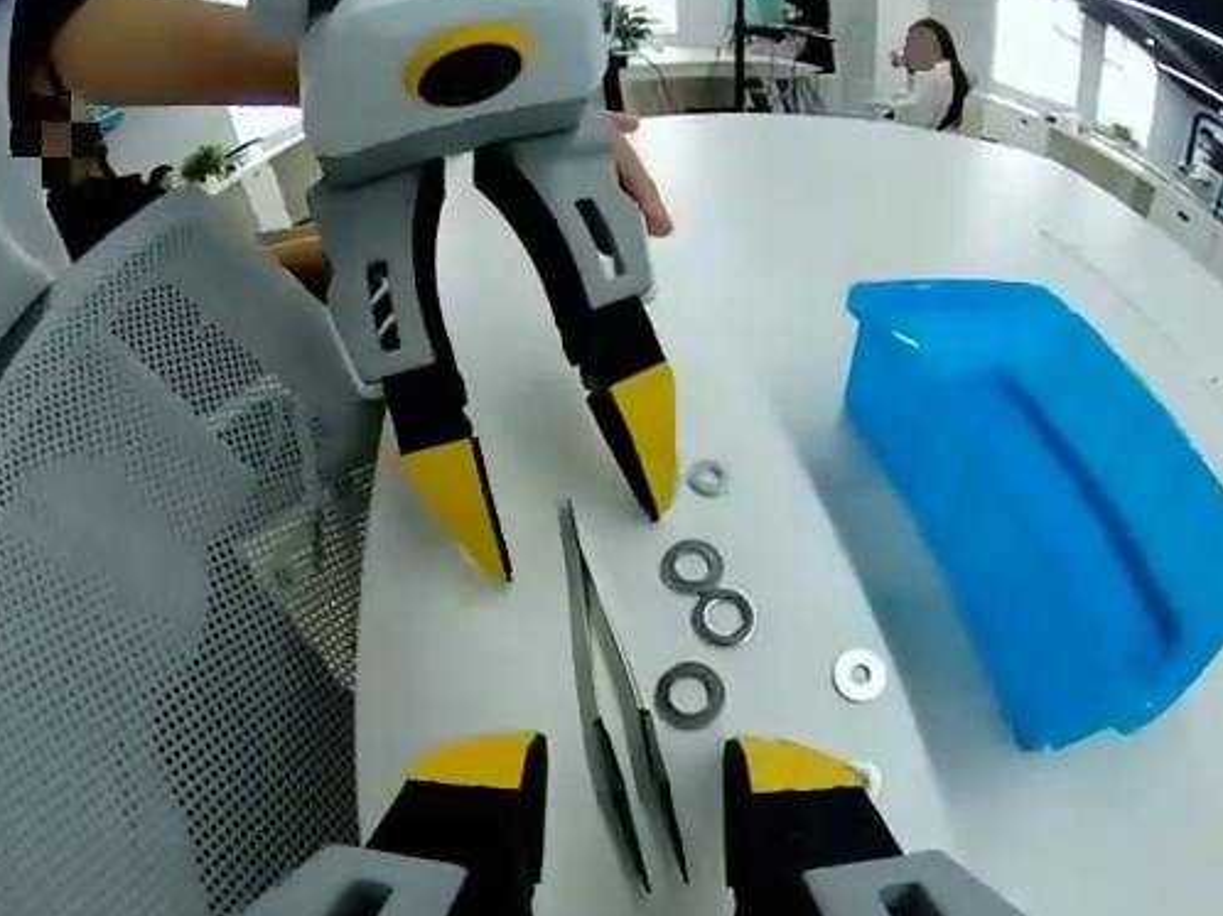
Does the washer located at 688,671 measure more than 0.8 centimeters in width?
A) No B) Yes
B
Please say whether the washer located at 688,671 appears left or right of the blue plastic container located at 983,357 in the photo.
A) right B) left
B
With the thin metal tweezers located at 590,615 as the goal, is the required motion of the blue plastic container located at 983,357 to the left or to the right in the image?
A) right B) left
B
